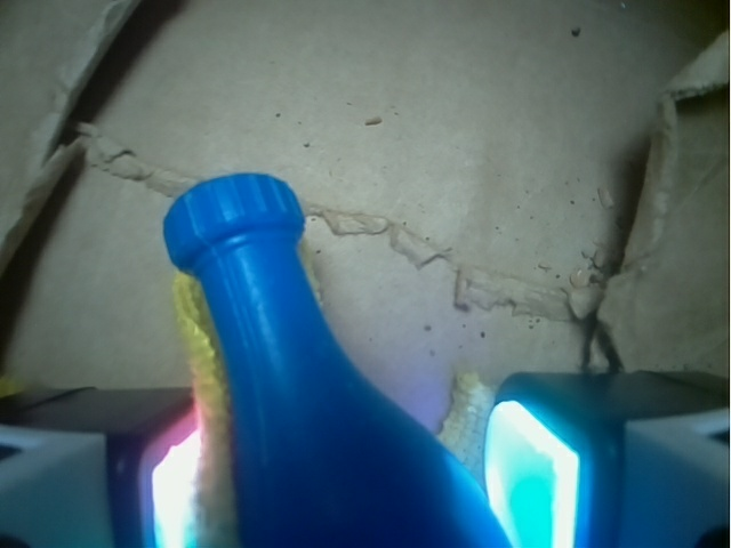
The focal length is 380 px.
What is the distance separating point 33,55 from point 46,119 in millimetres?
22

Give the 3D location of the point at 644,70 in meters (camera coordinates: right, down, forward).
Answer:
(0.064, -0.045, 0.073)

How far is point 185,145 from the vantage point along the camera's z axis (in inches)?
2.78

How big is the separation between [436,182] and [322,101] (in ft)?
0.090

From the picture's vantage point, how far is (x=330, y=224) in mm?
68

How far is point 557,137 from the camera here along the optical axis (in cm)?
7.2

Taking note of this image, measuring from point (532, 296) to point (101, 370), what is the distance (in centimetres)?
7.7

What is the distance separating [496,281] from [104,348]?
71 mm

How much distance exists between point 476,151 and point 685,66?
5.5 cm

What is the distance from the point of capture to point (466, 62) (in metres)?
0.074

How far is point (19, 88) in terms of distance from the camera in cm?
7.1

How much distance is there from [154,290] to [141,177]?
0.022 metres

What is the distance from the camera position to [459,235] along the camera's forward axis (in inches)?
2.70

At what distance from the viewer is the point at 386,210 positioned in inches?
2.73

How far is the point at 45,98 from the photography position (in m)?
0.070

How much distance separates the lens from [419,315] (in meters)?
0.066

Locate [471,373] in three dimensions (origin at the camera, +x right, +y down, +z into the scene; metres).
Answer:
(0.021, 0.016, 0.065)

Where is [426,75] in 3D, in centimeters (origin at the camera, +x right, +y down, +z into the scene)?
(1.6, -4.1, 7.4)
